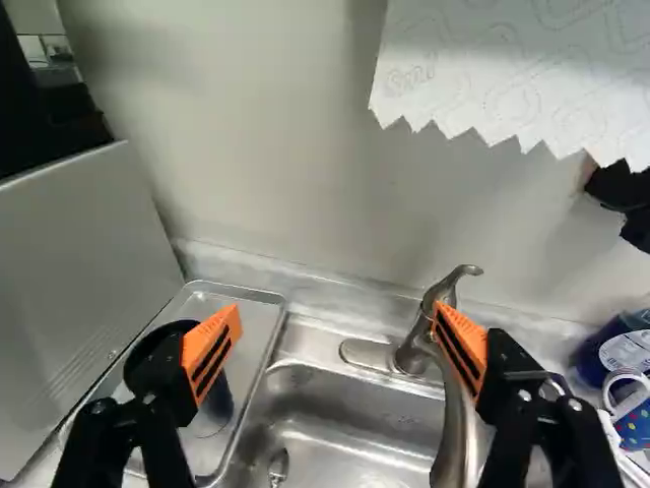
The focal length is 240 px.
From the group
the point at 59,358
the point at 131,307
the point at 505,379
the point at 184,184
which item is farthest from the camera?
the point at 184,184

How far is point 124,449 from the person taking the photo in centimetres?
10.4

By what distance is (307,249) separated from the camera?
48.6 cm

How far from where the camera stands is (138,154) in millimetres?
427

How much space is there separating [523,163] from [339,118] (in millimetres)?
253

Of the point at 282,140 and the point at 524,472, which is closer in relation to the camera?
the point at 524,472

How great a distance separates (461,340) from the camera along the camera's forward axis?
13.7 cm

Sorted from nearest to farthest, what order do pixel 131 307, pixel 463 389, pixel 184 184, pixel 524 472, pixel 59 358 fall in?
pixel 524 472 < pixel 463 389 < pixel 59 358 < pixel 131 307 < pixel 184 184

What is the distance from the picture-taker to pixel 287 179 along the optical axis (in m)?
0.40

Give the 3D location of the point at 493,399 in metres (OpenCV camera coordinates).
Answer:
(0.074, 0.068, 0.113)

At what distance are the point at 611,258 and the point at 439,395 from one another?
0.36 meters

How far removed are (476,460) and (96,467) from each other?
24.6cm

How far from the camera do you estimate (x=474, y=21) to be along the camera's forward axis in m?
0.13

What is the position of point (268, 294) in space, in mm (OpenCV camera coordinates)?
(-143, 86, 526)

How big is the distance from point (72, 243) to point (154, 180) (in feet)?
0.68

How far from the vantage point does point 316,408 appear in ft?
1.68

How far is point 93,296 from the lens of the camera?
333 millimetres

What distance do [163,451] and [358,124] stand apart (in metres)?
0.36

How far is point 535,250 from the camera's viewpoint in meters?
0.39

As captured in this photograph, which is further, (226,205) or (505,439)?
(226,205)

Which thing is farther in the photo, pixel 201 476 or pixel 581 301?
pixel 581 301

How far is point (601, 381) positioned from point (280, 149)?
2.282 feet

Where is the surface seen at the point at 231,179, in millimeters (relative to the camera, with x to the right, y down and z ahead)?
(-181, -131, 423)
